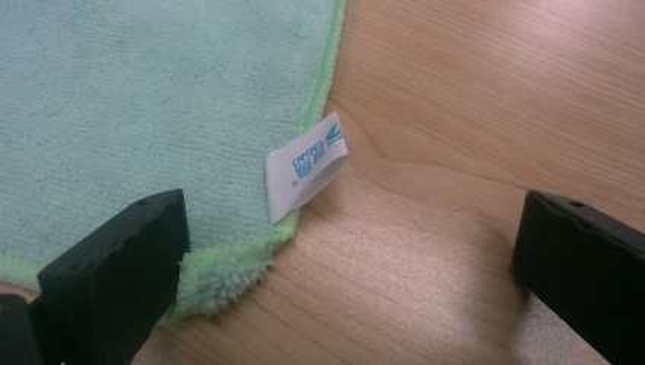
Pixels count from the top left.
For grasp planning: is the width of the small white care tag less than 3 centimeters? yes
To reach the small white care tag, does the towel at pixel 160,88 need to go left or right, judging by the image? right
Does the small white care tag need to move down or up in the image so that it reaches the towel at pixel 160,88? up
